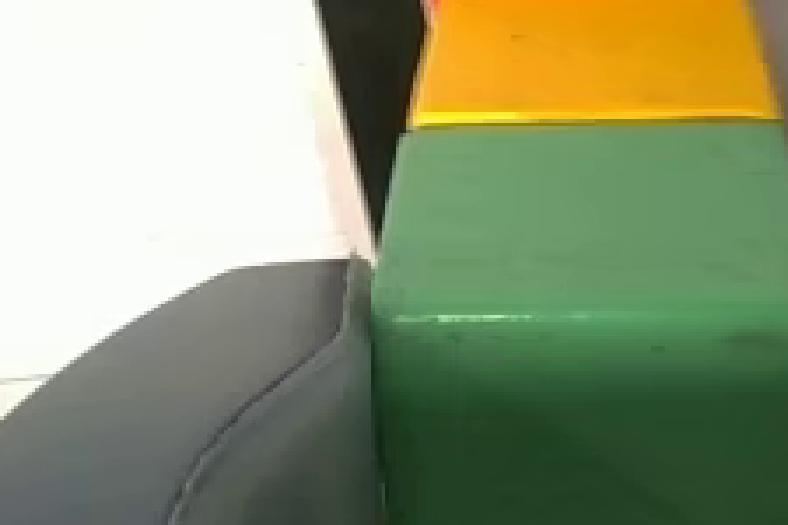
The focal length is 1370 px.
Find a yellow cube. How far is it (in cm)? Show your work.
Position in the image: (562, 50)
Opposite edges: (424, 55), (760, 48)
Size in the image = √((760 − 424)² + (55 − 48)²) = 336 px
Actual size ≈ 3.8 cm
Distance from the camera = focal length × actual size ÷ size in the image = 1370 × 3.8 ÷ 336 = 15.5 cm
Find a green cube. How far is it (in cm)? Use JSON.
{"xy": [600, 295], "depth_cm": 11.2}
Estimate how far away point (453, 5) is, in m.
0.174
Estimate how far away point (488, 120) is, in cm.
14.1
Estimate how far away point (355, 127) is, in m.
0.240
